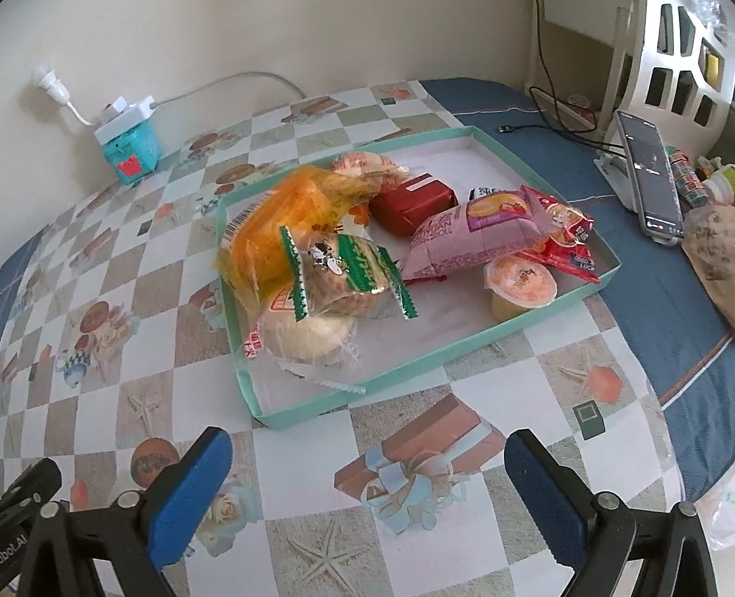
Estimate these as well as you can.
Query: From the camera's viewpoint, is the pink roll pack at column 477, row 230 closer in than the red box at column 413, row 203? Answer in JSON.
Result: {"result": true}
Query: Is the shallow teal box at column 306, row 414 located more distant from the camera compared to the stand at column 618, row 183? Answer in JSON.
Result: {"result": false}
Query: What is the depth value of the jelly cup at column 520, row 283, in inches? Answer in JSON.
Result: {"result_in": 7.4}
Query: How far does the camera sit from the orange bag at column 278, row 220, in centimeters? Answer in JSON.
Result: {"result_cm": 18.9}
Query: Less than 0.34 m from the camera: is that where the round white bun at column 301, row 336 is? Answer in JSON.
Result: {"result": true}
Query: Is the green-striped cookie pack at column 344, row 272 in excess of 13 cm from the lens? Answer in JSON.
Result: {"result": true}
